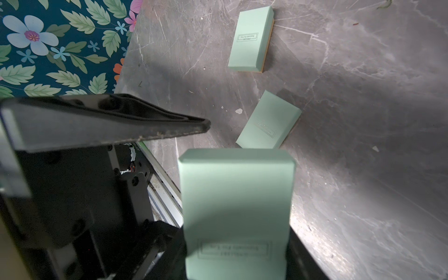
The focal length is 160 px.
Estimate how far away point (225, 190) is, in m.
0.07
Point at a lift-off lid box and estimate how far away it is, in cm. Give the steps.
Location: (236, 193)
Endpoints: (182, 214), (290, 214)
Size in the image = 290 - 182 = 108 px
Real size ~ 5.0 cm
Distance = focal length * real size / size in the image = 160 * 5.0 / 108 = 7.4 cm
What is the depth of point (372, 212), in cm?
16.3
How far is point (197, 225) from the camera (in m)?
0.08
